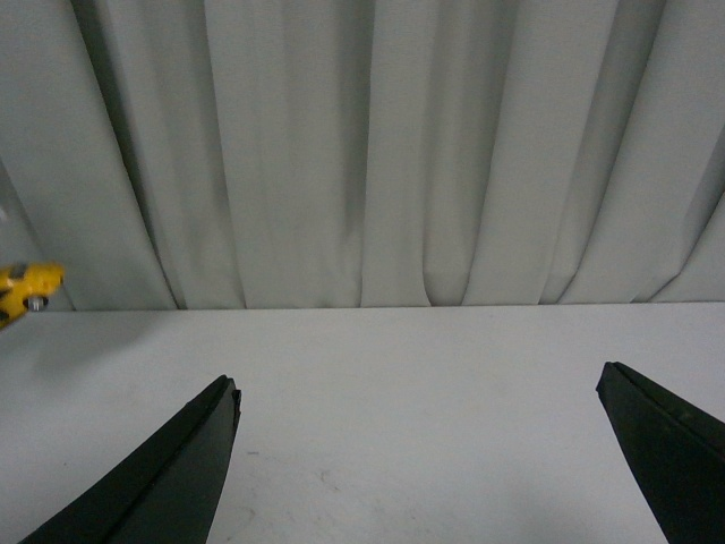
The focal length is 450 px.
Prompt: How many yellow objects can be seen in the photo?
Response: There is one yellow object.

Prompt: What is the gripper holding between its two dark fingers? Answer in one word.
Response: Nothing

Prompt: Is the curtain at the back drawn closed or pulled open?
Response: The curtain is drawn closed.

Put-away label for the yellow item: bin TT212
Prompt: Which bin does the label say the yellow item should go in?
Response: Bin TT212

Prompt: Is the toy @ (25, 290) left or right of the robot hand?
Response: Left.

Prompt: Would a 0.4 m advance of the TCP along its approach vector fall short of the toy @ (25, 290)?
Response: Nope.

